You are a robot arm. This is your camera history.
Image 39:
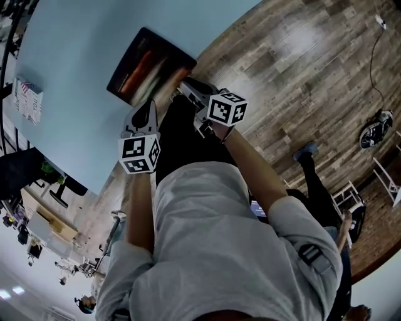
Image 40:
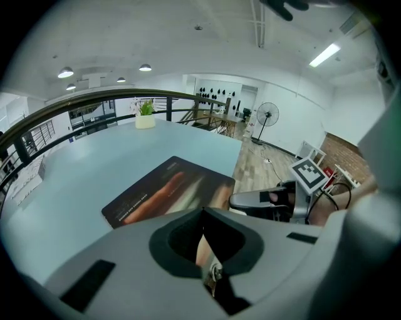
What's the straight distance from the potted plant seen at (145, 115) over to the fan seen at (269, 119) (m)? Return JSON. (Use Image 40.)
{"result_m": 3.52}
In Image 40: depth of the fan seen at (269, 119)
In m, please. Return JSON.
{"result_m": 2.58}
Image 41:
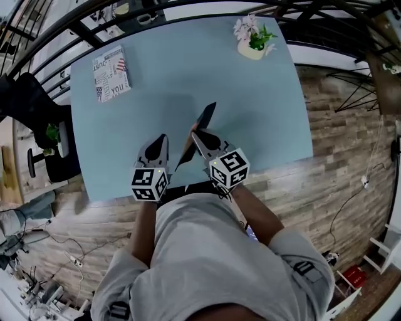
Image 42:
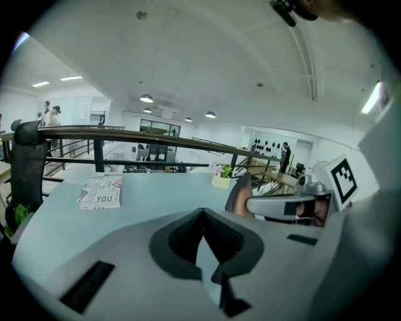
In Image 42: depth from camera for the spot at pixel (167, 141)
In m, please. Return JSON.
{"result_m": 0.71}
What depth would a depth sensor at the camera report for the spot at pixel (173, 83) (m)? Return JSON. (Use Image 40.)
{"result_m": 3.91}
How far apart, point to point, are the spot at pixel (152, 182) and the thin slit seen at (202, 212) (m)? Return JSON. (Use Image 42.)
{"result_m": 0.49}
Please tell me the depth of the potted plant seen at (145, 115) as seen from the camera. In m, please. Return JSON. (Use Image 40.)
{"result_m": 0.46}
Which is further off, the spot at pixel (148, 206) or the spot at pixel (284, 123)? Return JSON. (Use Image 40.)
{"result": "spot at pixel (284, 123)"}
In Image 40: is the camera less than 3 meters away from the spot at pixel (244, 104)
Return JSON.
{"result": false}
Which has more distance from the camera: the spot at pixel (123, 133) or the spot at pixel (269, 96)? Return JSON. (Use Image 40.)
{"result": "spot at pixel (269, 96)"}
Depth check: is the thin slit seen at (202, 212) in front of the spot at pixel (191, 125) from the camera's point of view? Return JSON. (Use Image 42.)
{"result": true}
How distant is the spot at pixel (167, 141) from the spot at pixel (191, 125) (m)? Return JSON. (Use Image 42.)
{"result_m": 7.21}
